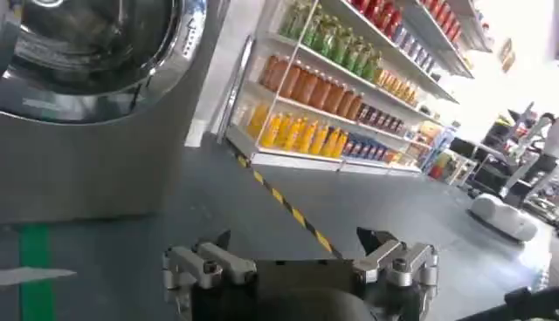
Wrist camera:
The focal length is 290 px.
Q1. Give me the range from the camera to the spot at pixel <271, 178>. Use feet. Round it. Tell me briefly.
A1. The spot at pixel <271, 178> sits about 6 feet away.

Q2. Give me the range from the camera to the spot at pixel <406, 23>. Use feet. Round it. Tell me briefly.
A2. The spot at pixel <406, 23> sits about 7 feet away.

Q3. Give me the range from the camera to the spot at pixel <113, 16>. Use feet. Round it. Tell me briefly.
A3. The spot at pixel <113, 16> sits about 2 feet away.

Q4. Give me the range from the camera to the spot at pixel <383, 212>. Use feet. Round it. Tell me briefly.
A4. The spot at pixel <383, 212> sits about 7 feet away.

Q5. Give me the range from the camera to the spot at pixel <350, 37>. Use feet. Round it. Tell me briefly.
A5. The spot at pixel <350, 37> sits about 5 feet away.

